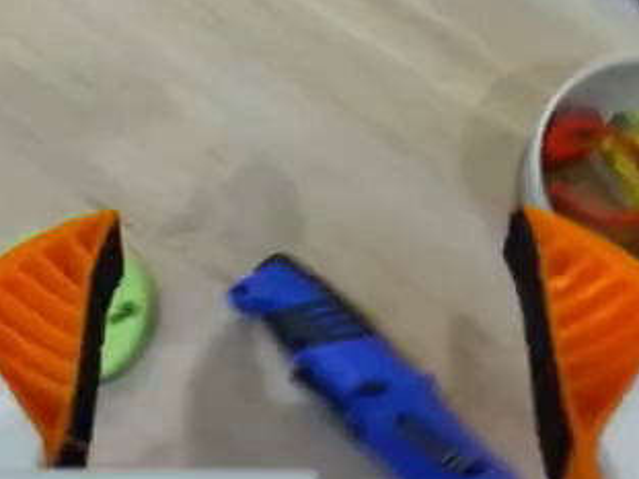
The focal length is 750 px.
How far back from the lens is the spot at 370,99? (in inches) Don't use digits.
Nineteen inches
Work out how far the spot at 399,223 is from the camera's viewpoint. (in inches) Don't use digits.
Eighteen inches
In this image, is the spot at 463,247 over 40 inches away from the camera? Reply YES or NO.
NO
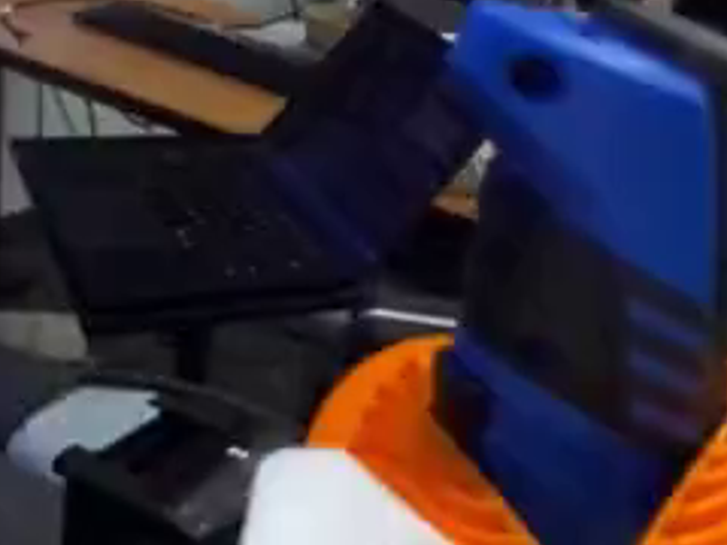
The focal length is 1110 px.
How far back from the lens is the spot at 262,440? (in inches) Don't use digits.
Seventeen inches
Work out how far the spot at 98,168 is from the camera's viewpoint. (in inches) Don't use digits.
Forty-three inches
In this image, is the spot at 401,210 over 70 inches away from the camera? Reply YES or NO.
NO
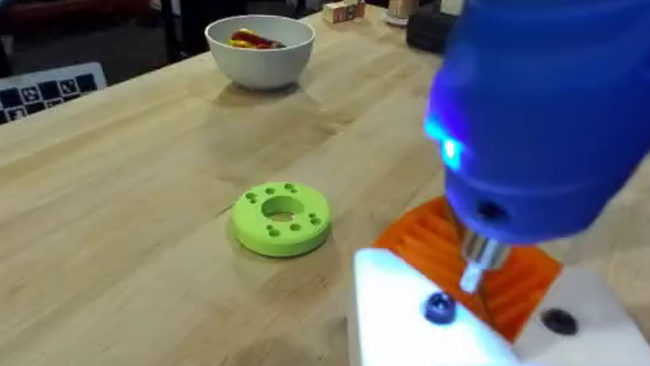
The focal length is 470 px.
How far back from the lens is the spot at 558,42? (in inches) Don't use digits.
Four inches
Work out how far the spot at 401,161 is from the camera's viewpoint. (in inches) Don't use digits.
Twenty-one inches
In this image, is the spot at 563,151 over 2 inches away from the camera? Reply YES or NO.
YES
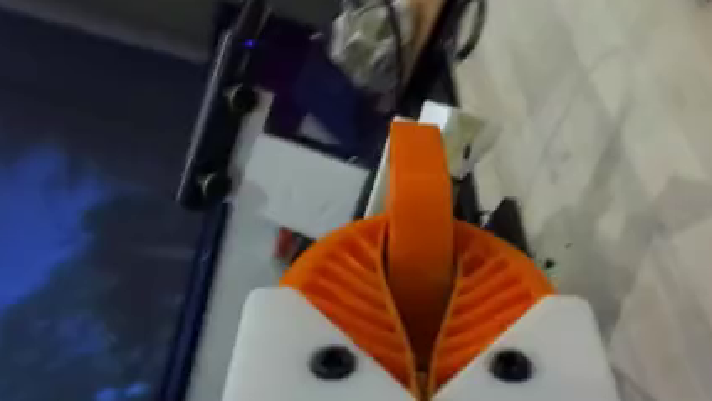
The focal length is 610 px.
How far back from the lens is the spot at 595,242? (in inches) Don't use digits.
Eighteen inches
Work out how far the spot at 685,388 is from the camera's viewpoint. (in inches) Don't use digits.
Fourteen inches
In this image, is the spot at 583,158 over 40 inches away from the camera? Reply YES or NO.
NO
